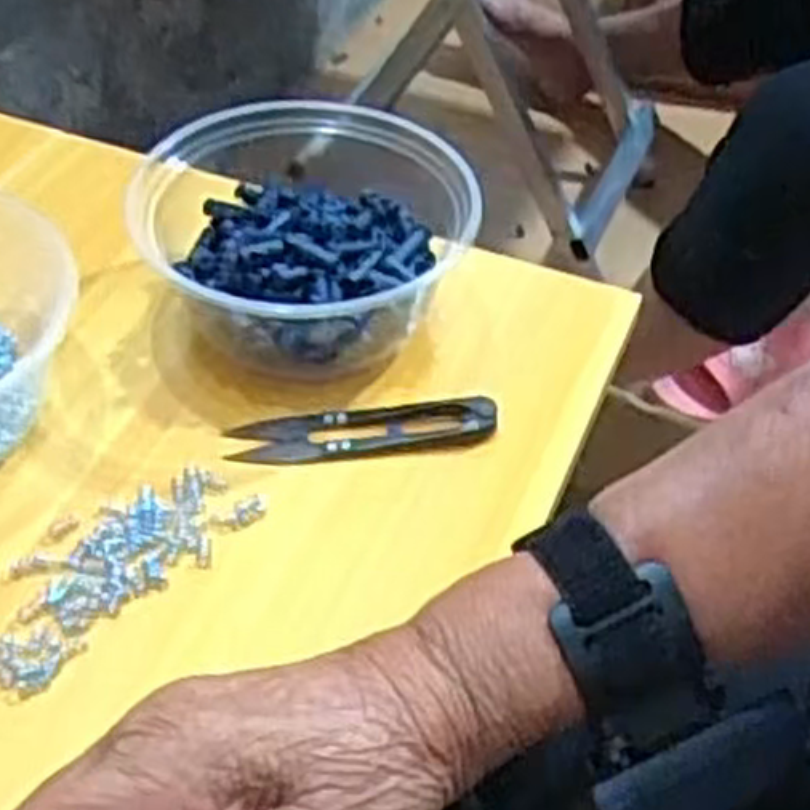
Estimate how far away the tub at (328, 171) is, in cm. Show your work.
Opposite edges: (127, 223), (482, 223)
True size ≈ 14.4 cm
Size in the image = 482 − 127 = 355 px
Focal length ≈ 1260 px
Distance = focal length × true size ÷ size in the image = 1260 × 14.4 ÷ 355 = 51.1 cm
